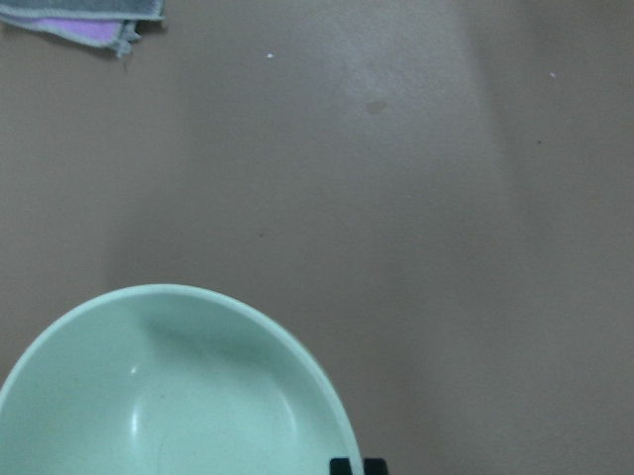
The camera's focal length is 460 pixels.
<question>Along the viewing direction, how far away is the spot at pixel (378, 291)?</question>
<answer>Approx. 28.8 centimetres.</answer>
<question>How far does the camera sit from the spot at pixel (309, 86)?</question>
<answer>Approx. 30.7 centimetres.</answer>
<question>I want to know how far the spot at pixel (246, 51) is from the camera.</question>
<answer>Approx. 31.6 centimetres.</answer>
